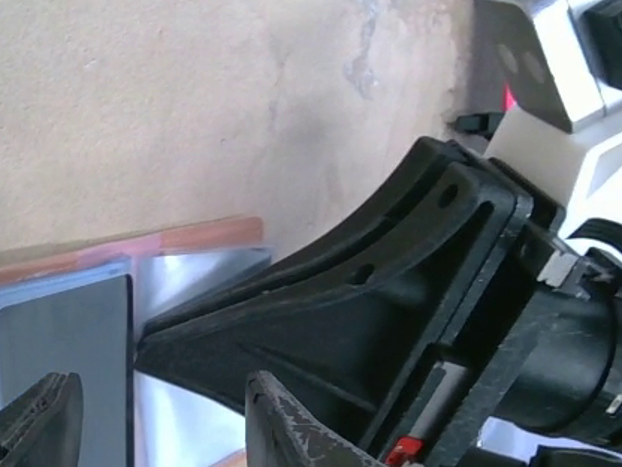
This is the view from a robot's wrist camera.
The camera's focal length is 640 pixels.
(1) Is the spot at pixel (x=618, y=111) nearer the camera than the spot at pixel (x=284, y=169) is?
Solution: Yes.
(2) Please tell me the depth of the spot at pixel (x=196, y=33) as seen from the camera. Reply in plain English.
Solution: 234mm or so.
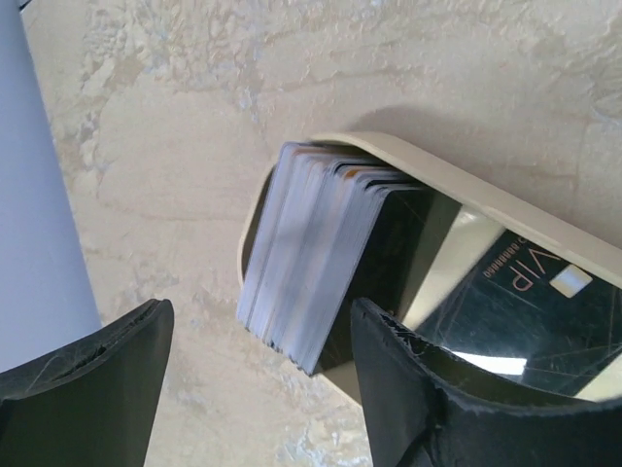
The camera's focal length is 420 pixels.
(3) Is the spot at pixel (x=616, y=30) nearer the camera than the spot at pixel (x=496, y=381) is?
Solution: No.
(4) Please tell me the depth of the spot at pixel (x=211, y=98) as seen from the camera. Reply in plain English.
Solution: 238mm or so.
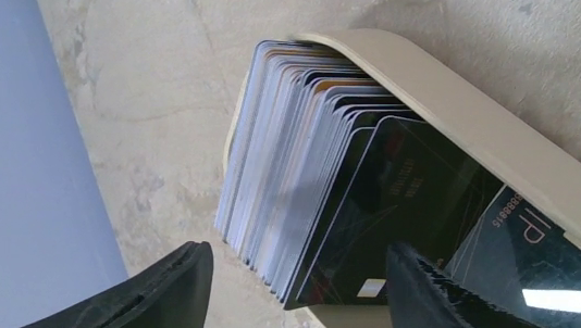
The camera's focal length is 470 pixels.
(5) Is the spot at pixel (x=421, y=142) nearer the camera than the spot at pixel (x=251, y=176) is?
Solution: Yes.
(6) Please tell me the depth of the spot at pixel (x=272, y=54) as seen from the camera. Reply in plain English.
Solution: 146mm or so.
